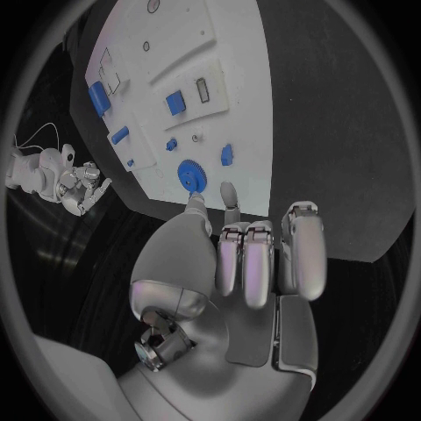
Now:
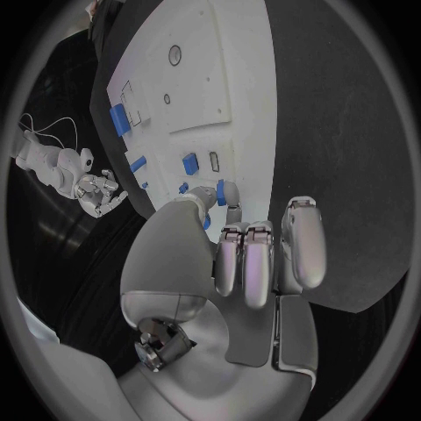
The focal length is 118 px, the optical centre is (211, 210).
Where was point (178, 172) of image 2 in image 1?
[163, 124]
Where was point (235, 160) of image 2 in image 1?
[226, 81]
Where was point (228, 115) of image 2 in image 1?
[212, 33]
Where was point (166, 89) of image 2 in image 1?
[145, 38]
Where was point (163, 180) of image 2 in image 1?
[149, 147]
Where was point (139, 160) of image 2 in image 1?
[120, 132]
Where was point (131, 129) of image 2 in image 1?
[110, 104]
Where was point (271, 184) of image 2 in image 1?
[270, 99]
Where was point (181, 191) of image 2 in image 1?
[168, 147]
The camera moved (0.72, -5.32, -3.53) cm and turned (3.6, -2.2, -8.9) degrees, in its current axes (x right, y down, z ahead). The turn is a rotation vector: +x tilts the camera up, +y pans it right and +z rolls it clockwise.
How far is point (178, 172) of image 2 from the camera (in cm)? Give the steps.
Same point in image 1: (163, 124)
Lens distortion: too large to triangulate
Depth by eye: about 20.6 cm
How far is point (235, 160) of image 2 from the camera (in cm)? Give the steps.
Same point in image 1: (226, 81)
Lens distortion: too large to triangulate
Depth by eye: about 14.3 cm
